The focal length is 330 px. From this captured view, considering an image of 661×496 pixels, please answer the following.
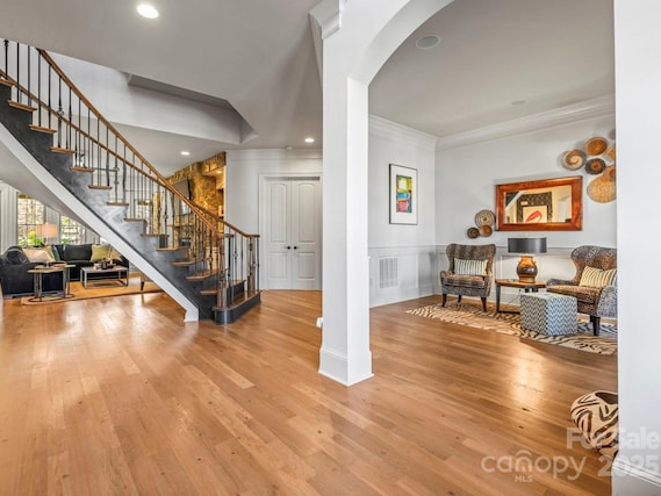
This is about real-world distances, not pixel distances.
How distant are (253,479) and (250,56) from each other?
344 centimetres

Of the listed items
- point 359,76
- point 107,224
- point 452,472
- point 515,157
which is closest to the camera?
point 452,472

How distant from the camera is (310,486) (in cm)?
139

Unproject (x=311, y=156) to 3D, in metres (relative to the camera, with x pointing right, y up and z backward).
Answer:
(-0.39, 1.88, -6.74)

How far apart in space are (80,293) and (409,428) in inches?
263

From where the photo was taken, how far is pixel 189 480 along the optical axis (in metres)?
1.40

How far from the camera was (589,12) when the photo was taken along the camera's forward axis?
8.94 feet

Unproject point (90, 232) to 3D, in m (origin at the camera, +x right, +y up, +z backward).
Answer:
(-6.91, 0.44, -9.14)

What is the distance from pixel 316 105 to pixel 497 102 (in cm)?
243

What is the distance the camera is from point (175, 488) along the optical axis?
1348 millimetres

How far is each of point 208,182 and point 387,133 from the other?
15.0 feet

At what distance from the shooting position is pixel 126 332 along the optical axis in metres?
3.55

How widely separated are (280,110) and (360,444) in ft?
14.0

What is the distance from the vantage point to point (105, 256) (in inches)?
334

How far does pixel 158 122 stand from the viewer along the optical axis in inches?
208

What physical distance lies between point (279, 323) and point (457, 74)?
3.51 metres

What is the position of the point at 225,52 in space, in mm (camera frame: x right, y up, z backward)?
(-1019, 1893, -3152)

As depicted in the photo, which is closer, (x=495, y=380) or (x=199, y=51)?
(x=495, y=380)

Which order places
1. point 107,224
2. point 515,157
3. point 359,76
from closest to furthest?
point 359,76, point 107,224, point 515,157

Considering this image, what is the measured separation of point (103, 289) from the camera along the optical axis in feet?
21.1

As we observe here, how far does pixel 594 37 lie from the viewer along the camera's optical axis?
3.09 meters

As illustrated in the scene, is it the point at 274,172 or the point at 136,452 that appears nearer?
the point at 136,452
